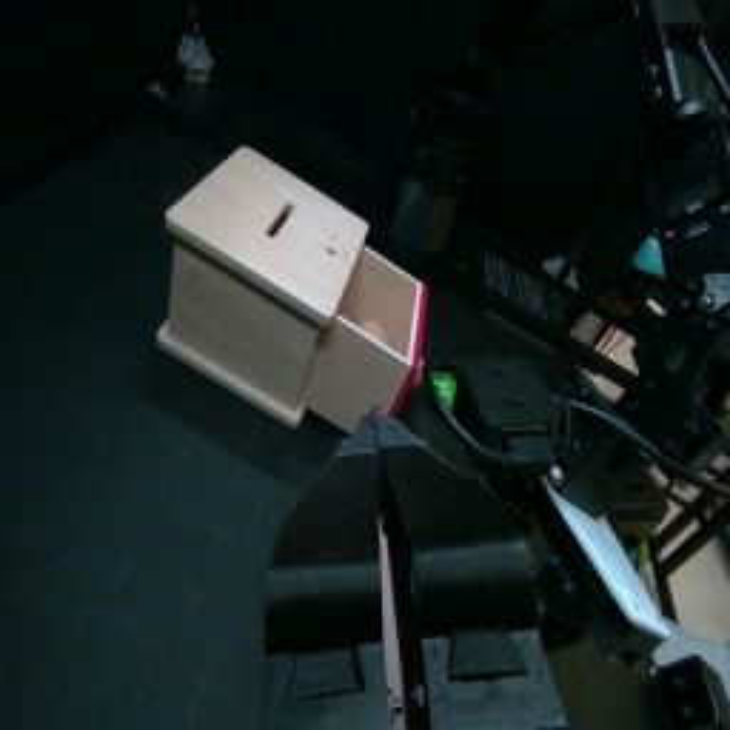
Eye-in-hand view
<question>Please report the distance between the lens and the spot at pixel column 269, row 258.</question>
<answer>Close to 37.3 cm.</answer>
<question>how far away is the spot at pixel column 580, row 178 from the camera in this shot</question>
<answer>I'd say 82.3 cm.</answer>
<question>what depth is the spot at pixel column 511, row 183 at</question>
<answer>Depth: 84.2 cm.</answer>
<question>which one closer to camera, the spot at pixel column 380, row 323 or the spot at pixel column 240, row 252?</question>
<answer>Closer: the spot at pixel column 240, row 252</answer>
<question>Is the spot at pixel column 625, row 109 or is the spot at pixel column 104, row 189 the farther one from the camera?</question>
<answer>The spot at pixel column 625, row 109, by depth.</answer>
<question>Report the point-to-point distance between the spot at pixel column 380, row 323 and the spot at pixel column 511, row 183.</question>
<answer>Close to 49.1 cm.</answer>
